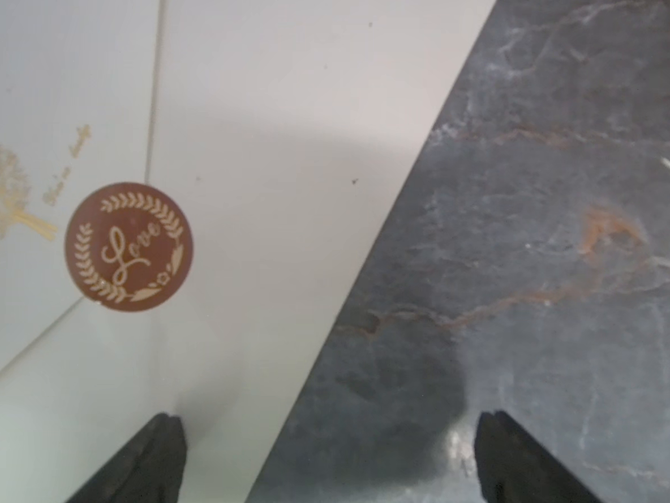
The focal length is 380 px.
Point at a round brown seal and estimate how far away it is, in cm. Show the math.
Location: (129, 248)
Opposite edges: (70, 221), (188, 272)
Apparent span = sqrt((188 - 70)**2 + (272 - 221)**2) = 129 px
Physical span ~ 3.0 cm
Depth = focal length * physical span / apparent span = 380 * 3.0 / 129 = 8.8 cm
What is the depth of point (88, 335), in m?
0.093
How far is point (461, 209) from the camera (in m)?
0.100
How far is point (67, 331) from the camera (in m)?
0.093
